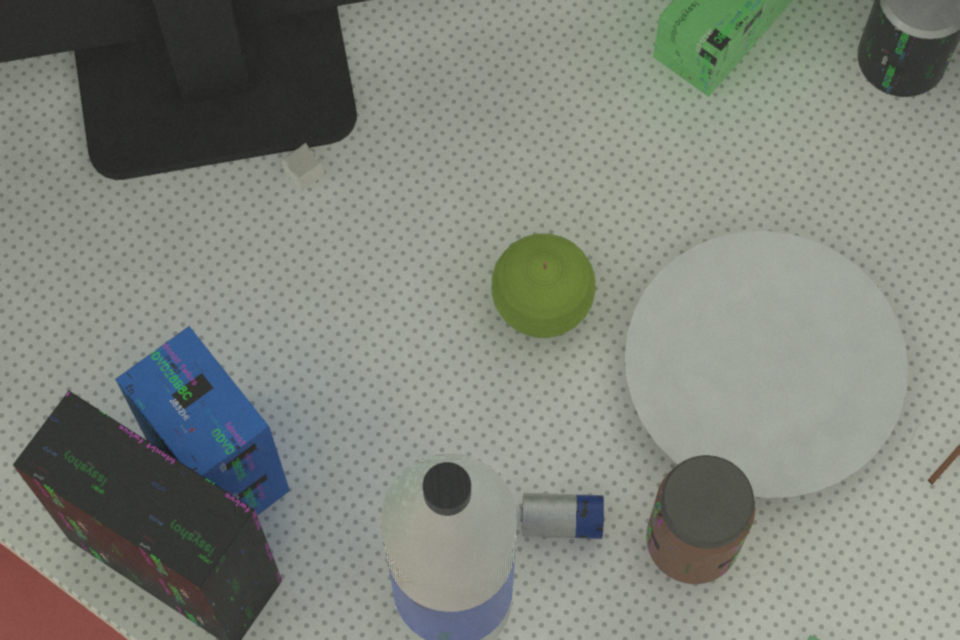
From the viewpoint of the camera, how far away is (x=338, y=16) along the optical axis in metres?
1.73

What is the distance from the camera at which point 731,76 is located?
1716 millimetres

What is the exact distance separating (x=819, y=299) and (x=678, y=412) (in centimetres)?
14.8

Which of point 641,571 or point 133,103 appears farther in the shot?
point 133,103

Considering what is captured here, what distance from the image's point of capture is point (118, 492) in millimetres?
1381

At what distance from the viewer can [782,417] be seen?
1.61m

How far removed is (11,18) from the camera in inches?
61.94

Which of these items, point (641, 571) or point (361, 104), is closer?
point (641, 571)

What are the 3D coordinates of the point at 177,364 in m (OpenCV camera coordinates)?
(-0.211, 0.031, 1.453)

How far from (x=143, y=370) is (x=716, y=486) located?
0.41 m

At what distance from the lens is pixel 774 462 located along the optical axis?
159.0 cm

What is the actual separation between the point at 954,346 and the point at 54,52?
743mm

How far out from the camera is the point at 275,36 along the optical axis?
171.8cm

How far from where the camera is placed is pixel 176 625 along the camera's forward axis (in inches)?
61.28

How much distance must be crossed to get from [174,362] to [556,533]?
0.32 meters

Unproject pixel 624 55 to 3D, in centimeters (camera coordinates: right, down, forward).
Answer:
(12.0, -21.9, 172.2)
